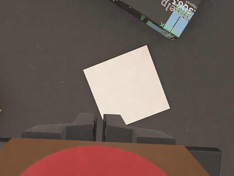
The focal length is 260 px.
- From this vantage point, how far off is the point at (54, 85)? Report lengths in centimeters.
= 26.8
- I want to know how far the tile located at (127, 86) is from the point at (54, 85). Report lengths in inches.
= 3.0
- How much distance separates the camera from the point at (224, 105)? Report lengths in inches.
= 10.7
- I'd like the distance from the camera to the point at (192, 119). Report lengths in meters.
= 0.273
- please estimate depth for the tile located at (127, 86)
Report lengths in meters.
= 0.264
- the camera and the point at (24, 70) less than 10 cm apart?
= No
